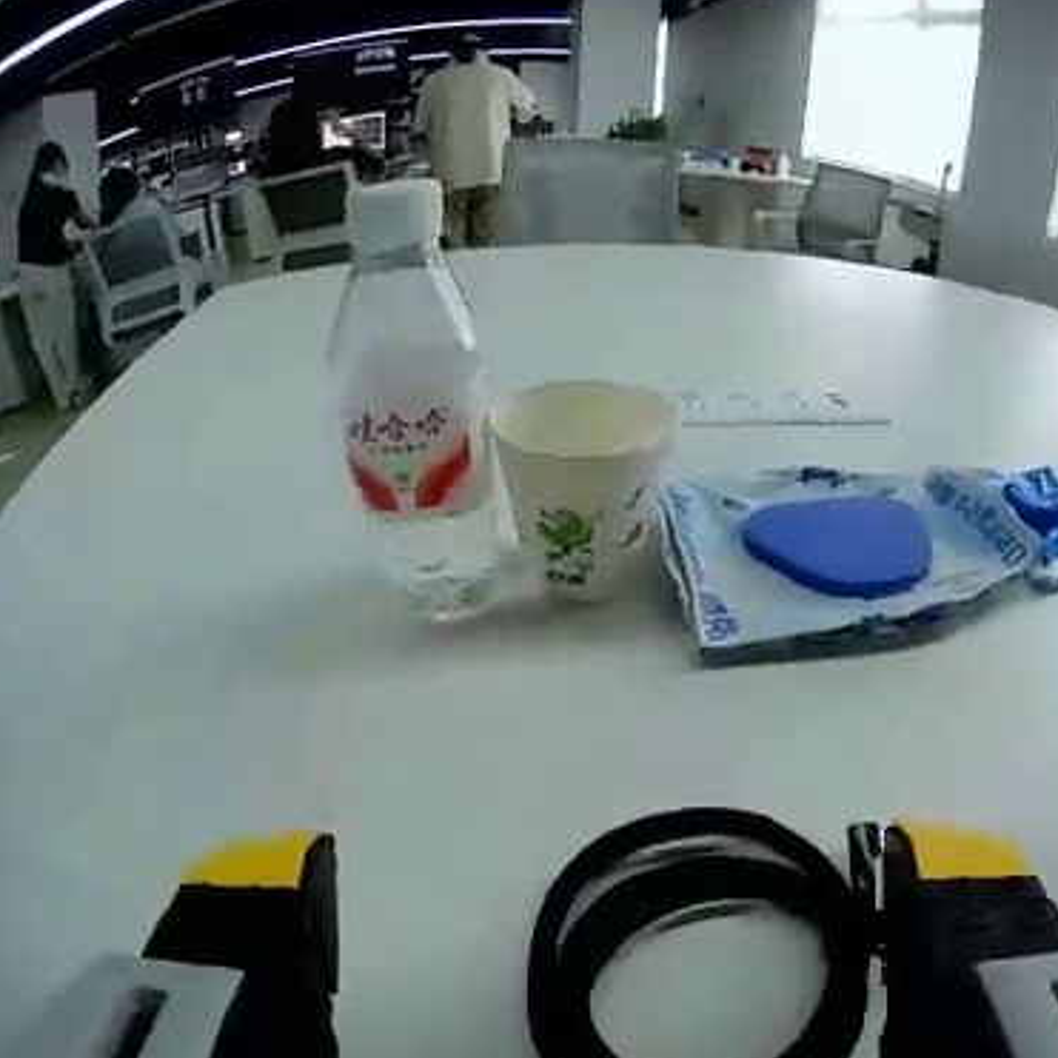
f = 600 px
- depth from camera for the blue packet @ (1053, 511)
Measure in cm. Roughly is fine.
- The camera sees the blue packet @ (1053, 511) at a depth of 31 centimetres.
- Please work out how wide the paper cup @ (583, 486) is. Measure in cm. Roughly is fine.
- The paper cup @ (583, 486) measures 6 centimetres across.
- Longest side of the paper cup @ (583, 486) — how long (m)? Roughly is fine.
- Physically, the paper cup @ (583, 486) is about 0.10 metres in length.
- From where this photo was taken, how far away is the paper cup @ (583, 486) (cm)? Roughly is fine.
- The camera is separated from the paper cup @ (583, 486) by 22 centimetres.
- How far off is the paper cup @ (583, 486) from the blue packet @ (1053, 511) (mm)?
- The blue packet @ (1053, 511) and the paper cup @ (583, 486) sit about 315 millimetres from each other.
